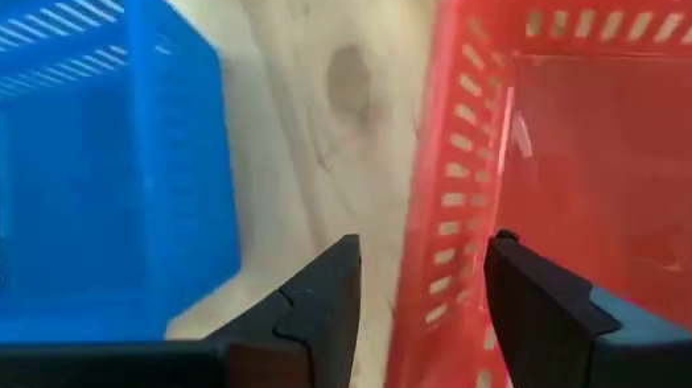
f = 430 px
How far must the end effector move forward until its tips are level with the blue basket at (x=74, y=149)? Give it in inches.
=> 3.1 inches
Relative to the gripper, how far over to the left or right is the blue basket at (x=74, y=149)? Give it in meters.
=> Left by 0.144 meters
